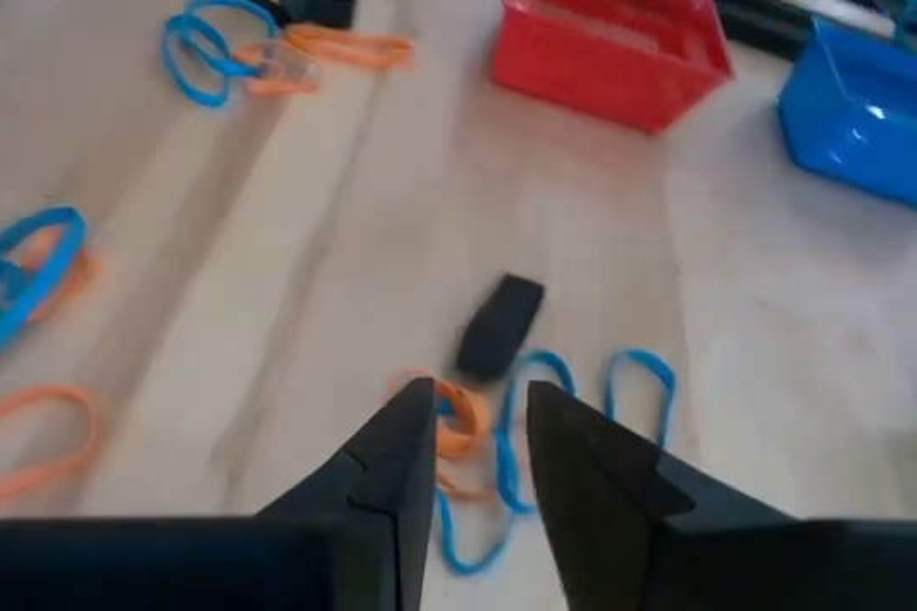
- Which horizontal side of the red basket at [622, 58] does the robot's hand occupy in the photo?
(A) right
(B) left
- B
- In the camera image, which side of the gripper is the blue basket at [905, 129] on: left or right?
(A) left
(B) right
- B
